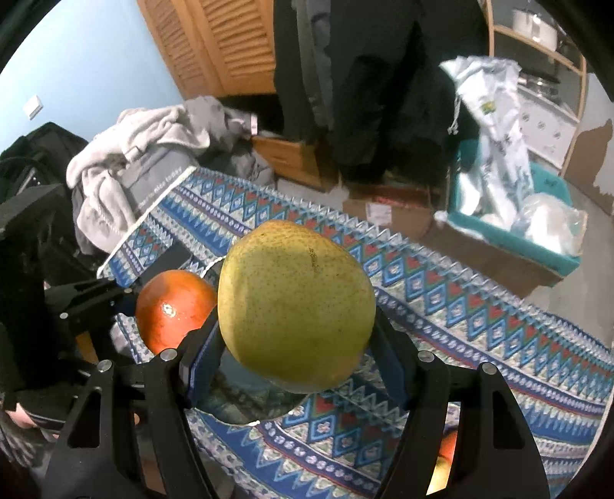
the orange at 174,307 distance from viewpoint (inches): 4.8
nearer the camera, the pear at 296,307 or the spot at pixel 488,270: pear at 296,307
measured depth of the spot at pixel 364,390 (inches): 8.9
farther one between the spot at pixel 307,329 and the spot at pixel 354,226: spot at pixel 354,226
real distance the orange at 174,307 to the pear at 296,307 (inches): 3.4
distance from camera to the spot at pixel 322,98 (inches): 18.4
